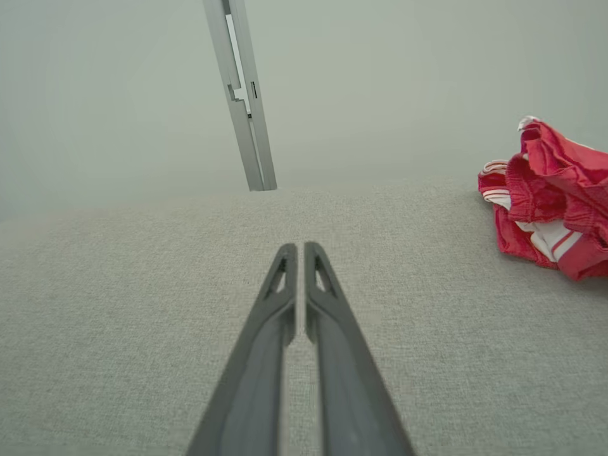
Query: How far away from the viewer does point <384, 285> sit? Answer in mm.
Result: 275 mm
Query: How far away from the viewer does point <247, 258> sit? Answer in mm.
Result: 327 mm
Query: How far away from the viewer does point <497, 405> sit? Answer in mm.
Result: 187 mm
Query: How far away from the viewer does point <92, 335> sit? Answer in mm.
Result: 262 mm
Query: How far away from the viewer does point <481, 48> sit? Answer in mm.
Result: 617 mm
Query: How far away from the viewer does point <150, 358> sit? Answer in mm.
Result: 238 mm
